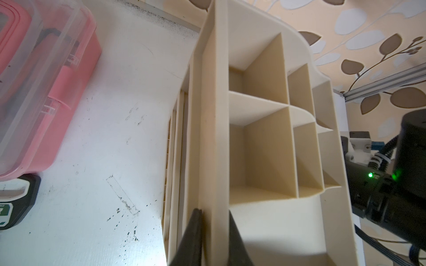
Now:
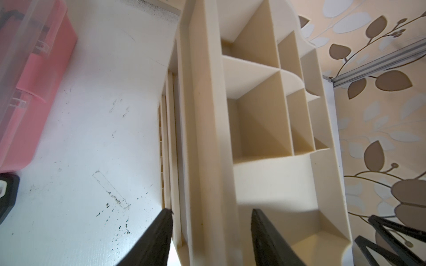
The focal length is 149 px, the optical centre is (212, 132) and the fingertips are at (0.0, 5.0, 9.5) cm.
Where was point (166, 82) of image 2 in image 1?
[178, 99]
